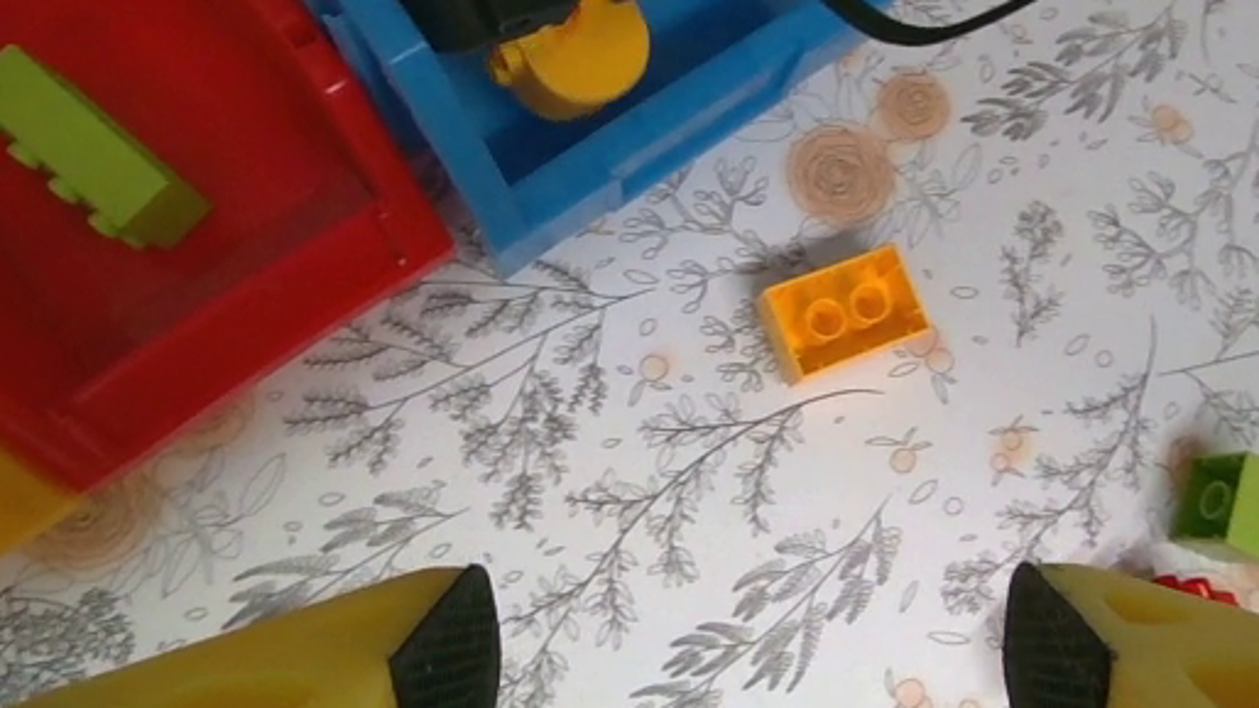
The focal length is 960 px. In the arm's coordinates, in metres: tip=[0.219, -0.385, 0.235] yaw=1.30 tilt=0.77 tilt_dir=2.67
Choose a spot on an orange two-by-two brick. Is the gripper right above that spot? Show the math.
Orange two-by-two brick: pixel (846, 314)
Going straight down, the gripper lands at: (622, 574)
Gap right in the image ≈ 0.069 m
Gap up in the image ≈ 0.079 m
Image right, in the arm's axes = (cos(yaw), sin(yaw)) = (cos(1.30), sin(1.30)) = (0.267, 0.964)
Image up, in the arm's axes = (-sin(yaw), cos(yaw)) = (-0.964, 0.267)
Move = gap right × image right + gap up × image up = 0.069 × (0.267, 0.964) + 0.079 × (-0.964, 0.267) = (-0.058, 0.088) m
New position = tip + move = (0.219, -0.385) + (-0.058, 0.088) = (0.161, -0.297) m
Distance to move = √((-0.058)² + 0.088²) = 0.105 m
Lined up (within 0.02 m)? 0.105 ≥ 0.02, so no
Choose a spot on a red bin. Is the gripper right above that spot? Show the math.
Red bin: pixel (307, 199)
Going straight down, the gripper lands at: (622, 574)
Gap right in the image ≈ -0.105 m
Gap up in the image ≈ 0.118 m
Image right, in the arm's axes = (cos(yaw), sin(yaw)) = (cos(1.30), sin(1.30)) = (0.267, 0.964)
Image up, in the arm's axes = (-sin(yaw), cos(yaw)) = (-0.964, 0.267)
Move = gap right × image right + gap up × image up = -0.105 × (0.267, 0.964) + 0.118 × (-0.964, 0.267) = (-0.142, -0.070) m
New position = tip + move = (0.219, -0.385) + (-0.142, -0.070) = (0.077, -0.455) m
Distance to move = √((-0.142)² + (-0.070)²) = 0.158 m
Lined up (within 0.02 m)? 0.158 ≥ 0.02, so no
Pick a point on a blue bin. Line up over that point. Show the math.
Blue bin: pixel (701, 89)
Going straight down, the gripper lands at: (622, 574)
Gap right in the image ≈ 0.017 m
Gap up in the image ≈ 0.138 m
Image right, in the arm's axes = (cos(yaw), sin(yaw)) = (cos(1.30), sin(1.30)) = (0.267, 0.964)
Image up, in the arm's axes = (-sin(yaw), cos(yaw)) = (-0.964, 0.267)
Move = gap right × image right + gap up × image up = 0.017 × (0.267, 0.964) + 0.138 × (-0.964, 0.267) = (-0.128, 0.053) m
New position = tip + move = (0.219, -0.385) + (-0.128, 0.053) = (0.091, -0.332) m
Distance to move = √((-0.128)² + 0.053²) = 0.139 m
Lined up already (within 0.02 m)? 0.139 ≥ 0.02, so no
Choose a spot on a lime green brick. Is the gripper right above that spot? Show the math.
Lime green brick: pixel (79, 145)
Going straight down, the gripper lands at: (622, 574)
Gap right in the image ≈ -0.161 m
Gap up in the image ≈ 0.120 m
Image right, in the arm's axes = (cos(yaw), sin(yaw)) = (cos(1.30), sin(1.30)) = (0.267, 0.964)
Image up, in the arm's axes = (-sin(yaw), cos(yaw)) = (-0.964, 0.267)
Move = gap right × image right + gap up × image up = -0.161 × (0.267, 0.964) + 0.120 × (-0.964, 0.267) = (-0.159, -0.123) m
New position = tip + move = (0.219, -0.385) + (-0.159, -0.123) = (0.060, -0.508) m
Distance to move = √((-0.159)² + (-0.123)²) = 0.201 m
Lined up (within 0.02 m)? 0.201 ≥ 0.02, so no
